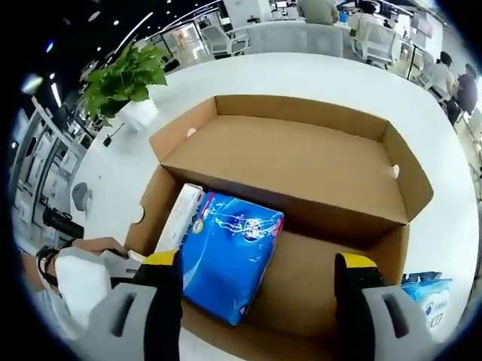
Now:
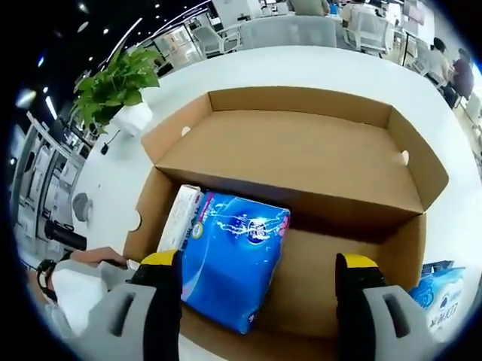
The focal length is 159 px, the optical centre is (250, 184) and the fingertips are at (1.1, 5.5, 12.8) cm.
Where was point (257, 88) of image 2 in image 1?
[263, 96]
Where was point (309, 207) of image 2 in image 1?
[301, 211]
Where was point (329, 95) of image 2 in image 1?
[329, 107]
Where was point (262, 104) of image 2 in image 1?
[266, 112]
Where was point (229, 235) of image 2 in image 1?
[227, 232]
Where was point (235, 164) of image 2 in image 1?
[236, 168]
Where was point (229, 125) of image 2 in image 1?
[232, 130]
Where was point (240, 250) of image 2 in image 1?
[236, 247]
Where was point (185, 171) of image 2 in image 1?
[189, 171]
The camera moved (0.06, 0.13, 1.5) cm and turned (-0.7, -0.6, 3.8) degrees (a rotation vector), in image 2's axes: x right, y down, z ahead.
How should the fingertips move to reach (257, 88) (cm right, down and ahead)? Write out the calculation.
Same point in image 1: (263, 96)
Lens distortion: too large to triangulate
Estimated depth ≈ 20.2 cm
Right of the camera ≈ 1.1 cm
Down from the camera ≈ -14.0 cm
From the fingertips = (right, down, depth) - fingertips = (1.1, -14.0, 20.2) - (1.1, 5.5, 12.8) = (0.0, -19.5, 7.4) cm
Between the fingers? no
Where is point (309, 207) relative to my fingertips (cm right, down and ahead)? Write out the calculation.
Same point in image 1: (301, 211)
Lens distortion: small
Without the rotation = (301, 211) rotated by (0.7, 0.6, -3.8) degrees = (304, 206)
Parallax in x = 304 - 309 = -5 px, too small to triangulate
Estimated depth ≈ 13.5 cm
Right of the camera ≈ 5.3 cm
Down from the camera ≈ 2.1 cm
From the fingertips = (right, down, depth) - fingertips = (5.3, 2.1, 13.5) - (1.1, 5.5, 12.8) = (4.2, -3.4, 0.7) cm
Between the fingers? no
